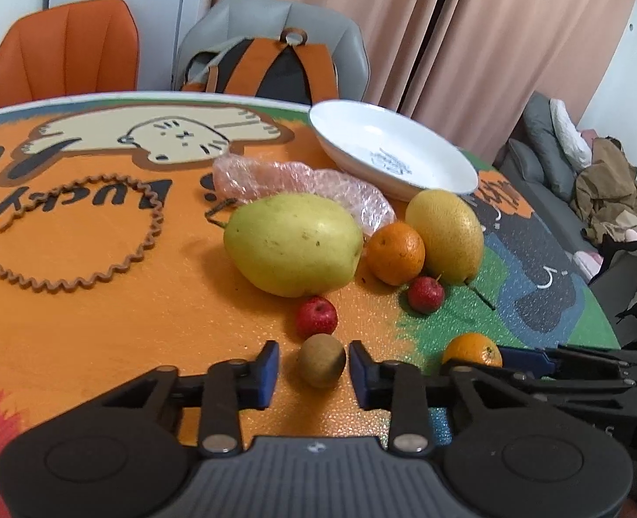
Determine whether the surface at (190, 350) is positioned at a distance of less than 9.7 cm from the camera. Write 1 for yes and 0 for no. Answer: 0
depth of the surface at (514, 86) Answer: Roughly 146.8 cm.
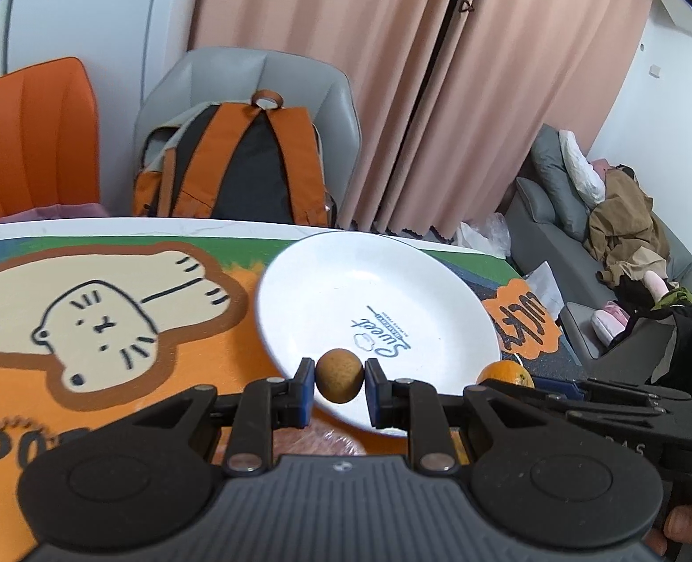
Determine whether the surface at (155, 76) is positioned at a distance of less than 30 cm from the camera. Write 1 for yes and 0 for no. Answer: 0
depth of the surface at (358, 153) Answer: Roughly 62.3 cm.
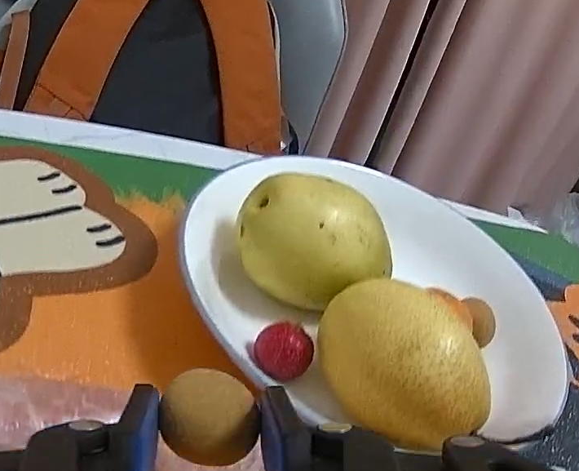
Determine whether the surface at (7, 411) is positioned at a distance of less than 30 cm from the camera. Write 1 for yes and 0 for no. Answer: 1
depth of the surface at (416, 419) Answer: Roughly 21.8 cm.
